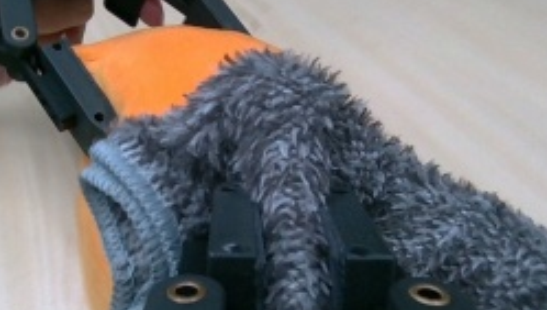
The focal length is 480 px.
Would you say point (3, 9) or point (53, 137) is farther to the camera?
point (53, 137)

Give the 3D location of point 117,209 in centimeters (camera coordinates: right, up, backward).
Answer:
(-3.4, -1.2, -10.2)

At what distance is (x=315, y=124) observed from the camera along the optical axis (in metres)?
0.11

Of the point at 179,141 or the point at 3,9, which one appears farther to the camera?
the point at 3,9

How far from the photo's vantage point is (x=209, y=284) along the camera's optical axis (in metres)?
0.07

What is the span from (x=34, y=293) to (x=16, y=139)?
4.82 inches

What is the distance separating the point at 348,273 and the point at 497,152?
0.24m

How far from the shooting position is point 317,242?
8.5cm

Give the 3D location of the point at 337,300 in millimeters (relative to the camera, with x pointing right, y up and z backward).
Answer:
(10, -24, -78)

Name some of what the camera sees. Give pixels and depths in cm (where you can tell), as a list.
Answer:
- grey cloth (385,187): 11.5 cm
- orange ball (146,58)

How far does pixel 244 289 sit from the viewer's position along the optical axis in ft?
0.24

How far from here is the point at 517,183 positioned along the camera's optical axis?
0.27 meters

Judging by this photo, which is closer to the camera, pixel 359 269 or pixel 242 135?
pixel 359 269

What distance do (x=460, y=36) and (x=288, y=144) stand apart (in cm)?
34.3

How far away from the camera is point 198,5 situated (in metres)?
0.18

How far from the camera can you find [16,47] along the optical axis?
0.438ft

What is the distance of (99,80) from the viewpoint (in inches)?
5.37

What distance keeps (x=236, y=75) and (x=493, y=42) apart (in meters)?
0.33
